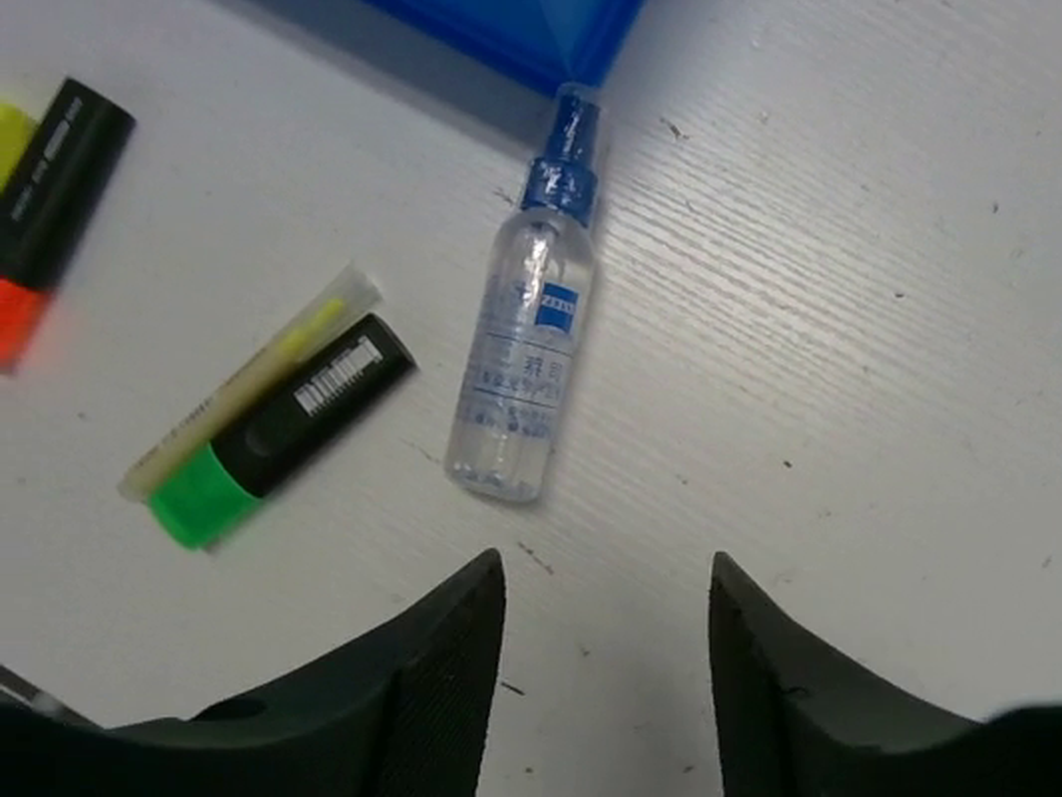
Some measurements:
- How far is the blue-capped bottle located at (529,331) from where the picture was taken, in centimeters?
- 24.0 centimeters
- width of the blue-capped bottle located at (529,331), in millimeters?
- 32 millimeters
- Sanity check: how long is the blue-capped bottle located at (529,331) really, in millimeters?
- 131 millimeters
